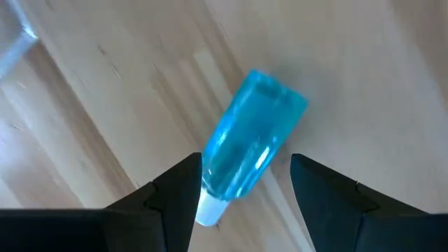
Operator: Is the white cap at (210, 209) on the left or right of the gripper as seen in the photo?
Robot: Left
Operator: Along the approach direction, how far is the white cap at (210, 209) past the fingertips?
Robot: 0.011 meters
